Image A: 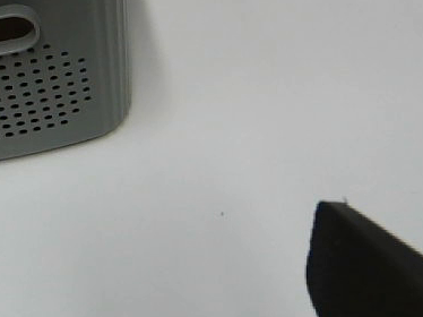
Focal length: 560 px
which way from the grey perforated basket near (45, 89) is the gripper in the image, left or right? right
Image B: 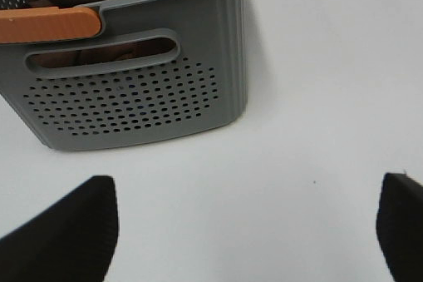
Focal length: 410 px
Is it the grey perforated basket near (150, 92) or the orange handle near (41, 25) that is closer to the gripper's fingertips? orange handle
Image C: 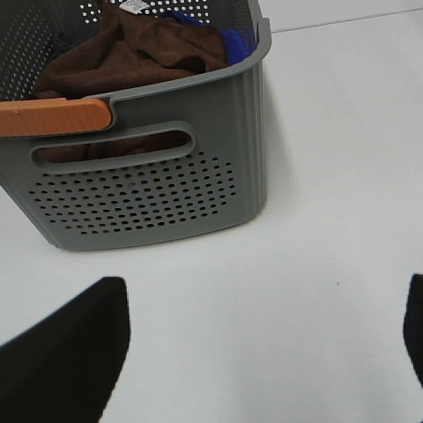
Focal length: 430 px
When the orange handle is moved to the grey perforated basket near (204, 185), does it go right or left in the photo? right
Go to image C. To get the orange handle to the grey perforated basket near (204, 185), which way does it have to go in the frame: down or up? down
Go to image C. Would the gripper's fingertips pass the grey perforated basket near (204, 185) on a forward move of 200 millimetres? no
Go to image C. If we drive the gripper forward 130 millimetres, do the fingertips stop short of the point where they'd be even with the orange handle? yes
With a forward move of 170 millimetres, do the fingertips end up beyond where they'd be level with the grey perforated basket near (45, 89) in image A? no
